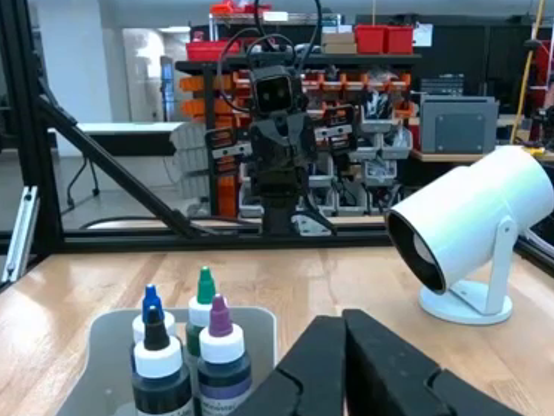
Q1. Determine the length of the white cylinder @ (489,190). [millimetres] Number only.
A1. 170

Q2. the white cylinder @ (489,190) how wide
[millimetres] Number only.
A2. 86

